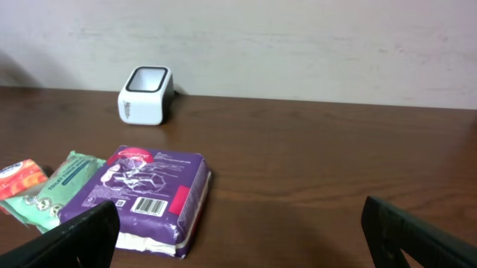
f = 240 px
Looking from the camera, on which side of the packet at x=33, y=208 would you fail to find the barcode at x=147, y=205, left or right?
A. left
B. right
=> A
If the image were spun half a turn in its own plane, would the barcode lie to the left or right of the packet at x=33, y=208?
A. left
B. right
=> A
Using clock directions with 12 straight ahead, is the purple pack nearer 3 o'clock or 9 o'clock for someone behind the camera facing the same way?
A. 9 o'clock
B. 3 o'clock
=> A
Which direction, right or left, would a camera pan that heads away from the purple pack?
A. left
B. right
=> B
